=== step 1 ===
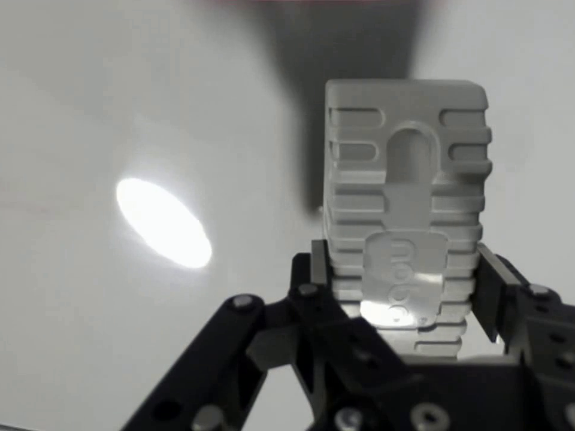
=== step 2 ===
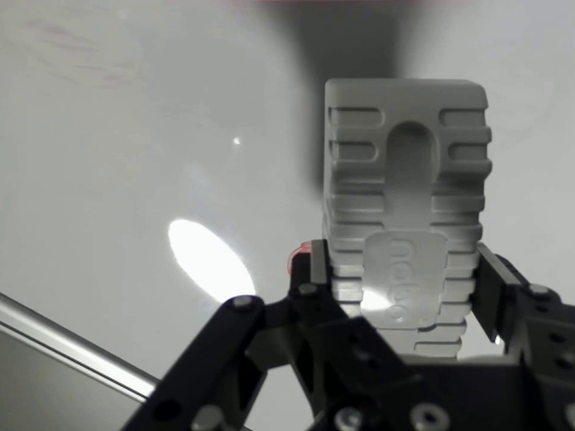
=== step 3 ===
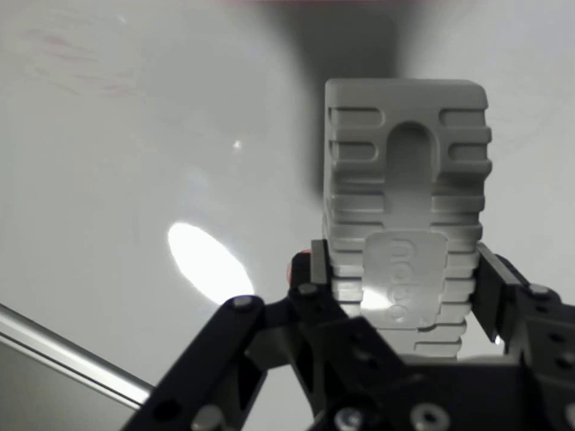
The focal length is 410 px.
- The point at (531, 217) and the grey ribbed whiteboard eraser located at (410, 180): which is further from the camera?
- the point at (531, 217)
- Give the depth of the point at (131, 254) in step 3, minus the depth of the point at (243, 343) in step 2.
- 6.4 inches
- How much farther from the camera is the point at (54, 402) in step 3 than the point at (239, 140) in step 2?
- 2.5 inches
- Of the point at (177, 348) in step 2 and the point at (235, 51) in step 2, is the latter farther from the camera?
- no
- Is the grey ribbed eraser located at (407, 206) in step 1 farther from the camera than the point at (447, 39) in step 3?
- no
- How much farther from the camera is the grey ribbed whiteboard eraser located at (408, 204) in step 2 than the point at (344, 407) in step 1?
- 2.6 inches
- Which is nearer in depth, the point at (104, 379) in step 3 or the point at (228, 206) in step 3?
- the point at (228, 206) in step 3
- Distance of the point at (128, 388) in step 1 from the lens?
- 11.5 inches
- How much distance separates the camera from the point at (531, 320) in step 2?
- 3.8 inches
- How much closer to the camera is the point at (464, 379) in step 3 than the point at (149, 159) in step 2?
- 6.2 inches
